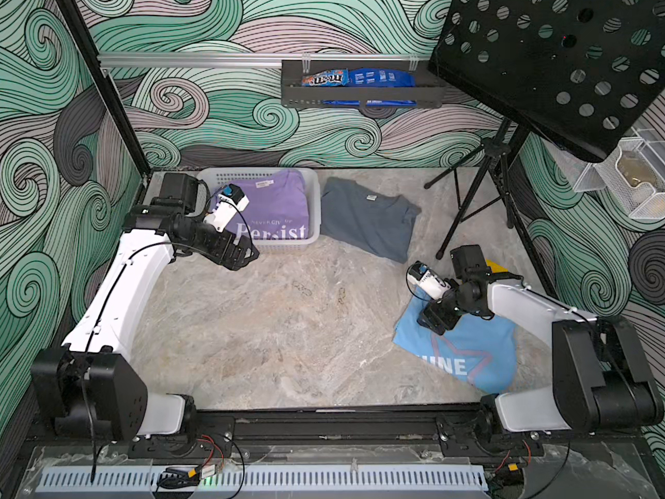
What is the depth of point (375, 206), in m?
1.118
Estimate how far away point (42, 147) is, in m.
0.802
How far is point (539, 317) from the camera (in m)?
0.536
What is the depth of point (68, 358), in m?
0.411
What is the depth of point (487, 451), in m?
0.718
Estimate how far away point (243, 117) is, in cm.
112.8
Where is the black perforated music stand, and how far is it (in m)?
(550, 38), 0.664 m
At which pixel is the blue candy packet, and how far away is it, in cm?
(372, 77), 93.7 cm
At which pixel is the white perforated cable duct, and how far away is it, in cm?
(47, 479), 70.2 cm
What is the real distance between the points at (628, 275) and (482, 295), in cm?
39.0
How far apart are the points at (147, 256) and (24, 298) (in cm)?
43.6
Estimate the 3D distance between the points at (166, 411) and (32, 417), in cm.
39.0
